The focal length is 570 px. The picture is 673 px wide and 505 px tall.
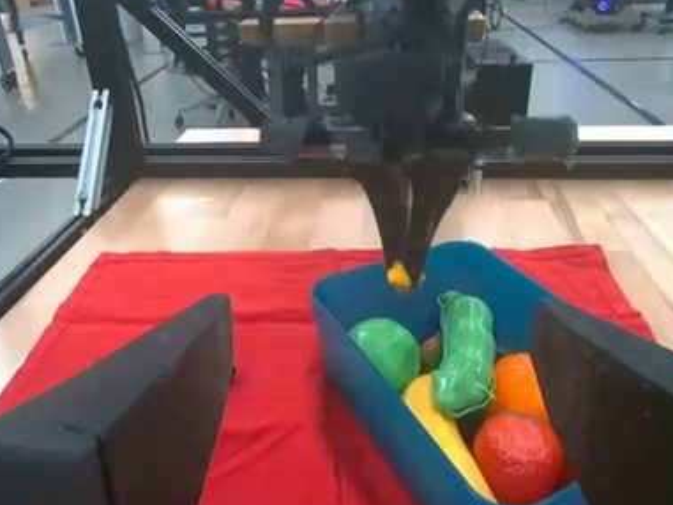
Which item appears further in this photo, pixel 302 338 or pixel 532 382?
pixel 302 338

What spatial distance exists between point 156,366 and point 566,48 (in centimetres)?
514.8

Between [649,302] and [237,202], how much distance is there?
1.339 feet

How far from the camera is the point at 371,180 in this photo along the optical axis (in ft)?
1.112

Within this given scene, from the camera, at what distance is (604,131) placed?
2.469 ft

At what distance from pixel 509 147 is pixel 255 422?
21.6cm

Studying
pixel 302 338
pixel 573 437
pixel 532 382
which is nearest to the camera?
pixel 573 437

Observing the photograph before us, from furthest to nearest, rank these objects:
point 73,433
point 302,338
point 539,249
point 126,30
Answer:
point 126,30
point 539,249
point 302,338
point 73,433

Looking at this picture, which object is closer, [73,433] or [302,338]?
[73,433]

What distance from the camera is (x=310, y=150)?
350 millimetres

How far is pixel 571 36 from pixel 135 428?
18.133 ft

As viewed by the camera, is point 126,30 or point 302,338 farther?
point 126,30

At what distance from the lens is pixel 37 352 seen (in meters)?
0.406

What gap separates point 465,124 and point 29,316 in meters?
0.363

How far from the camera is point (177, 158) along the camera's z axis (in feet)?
2.301

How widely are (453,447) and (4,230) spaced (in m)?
2.617

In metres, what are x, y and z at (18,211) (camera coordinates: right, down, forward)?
(-1.479, -0.193, 2.602)

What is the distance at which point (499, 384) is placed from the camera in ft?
1.043

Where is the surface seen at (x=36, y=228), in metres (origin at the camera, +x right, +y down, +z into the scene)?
(-1.302, -0.104, 2.430)

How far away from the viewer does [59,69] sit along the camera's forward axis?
14.121ft

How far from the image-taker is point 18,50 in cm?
452.0

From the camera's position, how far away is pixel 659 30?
4.993m

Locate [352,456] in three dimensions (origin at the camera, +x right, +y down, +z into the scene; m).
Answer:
(0.009, 0.113, 0.319)
